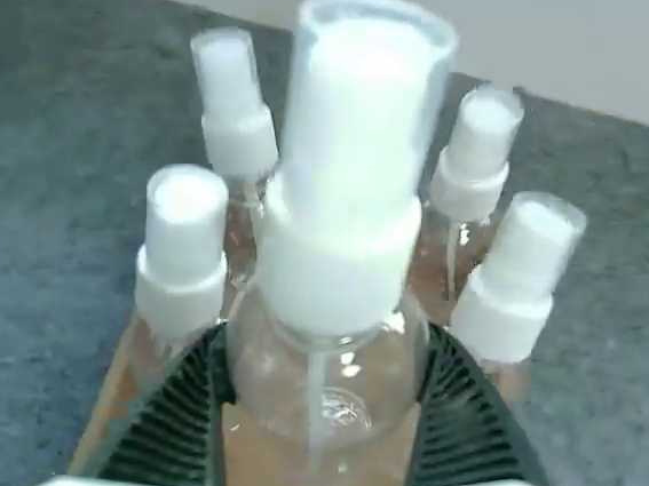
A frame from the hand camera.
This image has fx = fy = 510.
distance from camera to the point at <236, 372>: 10.9 cm
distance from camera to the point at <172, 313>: 13.5 cm
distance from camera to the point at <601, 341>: 26.0 cm
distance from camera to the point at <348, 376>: 10.6 cm
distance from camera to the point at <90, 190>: 30.0 cm
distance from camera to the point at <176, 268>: 12.7 cm
